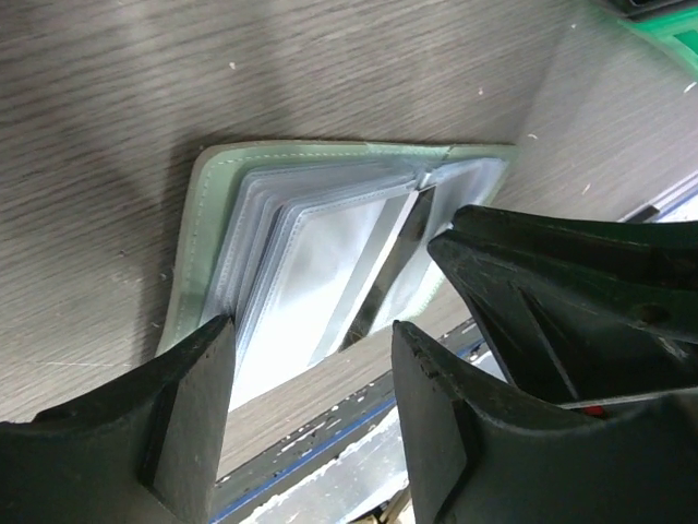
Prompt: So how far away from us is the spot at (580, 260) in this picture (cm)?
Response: Approx. 18.7 cm

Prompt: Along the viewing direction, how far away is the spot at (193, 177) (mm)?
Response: Approx. 114 mm

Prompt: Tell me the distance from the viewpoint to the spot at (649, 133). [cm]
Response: Approx. 31.9 cm

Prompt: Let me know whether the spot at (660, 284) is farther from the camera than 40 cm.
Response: Nope

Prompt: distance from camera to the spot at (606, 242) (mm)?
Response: Approx. 179 mm

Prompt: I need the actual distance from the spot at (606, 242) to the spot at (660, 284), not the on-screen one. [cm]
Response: Approx. 2.3 cm

